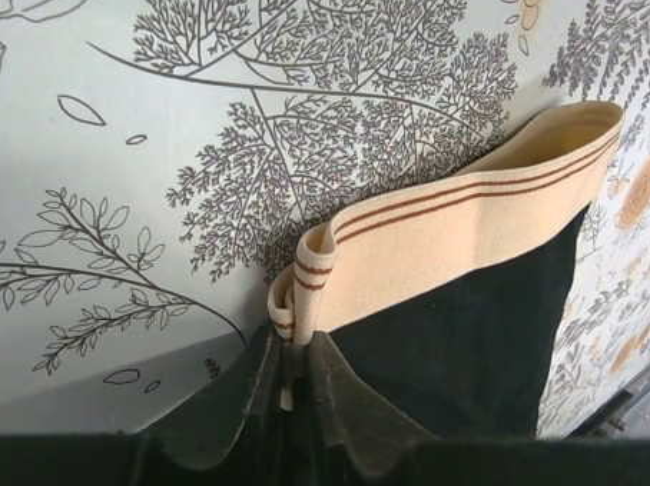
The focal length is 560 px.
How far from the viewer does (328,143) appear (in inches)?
5.34

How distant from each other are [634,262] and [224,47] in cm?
35.3

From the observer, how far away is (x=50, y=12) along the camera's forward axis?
8.3cm

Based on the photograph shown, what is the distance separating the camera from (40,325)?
10.2 cm

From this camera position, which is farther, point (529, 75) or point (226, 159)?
point (529, 75)

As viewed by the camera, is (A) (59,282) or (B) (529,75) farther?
(B) (529,75)

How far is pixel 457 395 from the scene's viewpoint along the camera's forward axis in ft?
0.77

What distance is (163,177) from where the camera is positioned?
0.355 feet

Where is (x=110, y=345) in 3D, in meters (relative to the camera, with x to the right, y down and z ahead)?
(-0.045, 0.022, 0.115)

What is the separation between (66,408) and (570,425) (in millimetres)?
450

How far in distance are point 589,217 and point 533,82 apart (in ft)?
0.38

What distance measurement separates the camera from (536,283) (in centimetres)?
24.6

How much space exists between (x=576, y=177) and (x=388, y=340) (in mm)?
83

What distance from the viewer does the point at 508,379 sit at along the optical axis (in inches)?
10.51

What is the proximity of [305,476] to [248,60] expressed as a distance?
12.4 centimetres

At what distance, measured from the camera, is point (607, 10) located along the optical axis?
20.2 cm

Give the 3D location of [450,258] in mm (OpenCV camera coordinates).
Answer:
(39, 5, 179)

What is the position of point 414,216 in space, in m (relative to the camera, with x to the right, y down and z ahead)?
(0.025, -0.007, 0.161)

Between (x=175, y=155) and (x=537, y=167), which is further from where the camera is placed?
(x=537, y=167)

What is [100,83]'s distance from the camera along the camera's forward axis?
0.09 metres

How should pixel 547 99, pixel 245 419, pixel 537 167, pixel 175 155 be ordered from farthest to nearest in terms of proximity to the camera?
1. pixel 547 99
2. pixel 537 167
3. pixel 175 155
4. pixel 245 419

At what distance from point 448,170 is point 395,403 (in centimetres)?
8.5

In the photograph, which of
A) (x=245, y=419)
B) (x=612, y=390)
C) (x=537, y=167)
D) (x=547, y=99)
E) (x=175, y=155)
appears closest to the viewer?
(x=245, y=419)
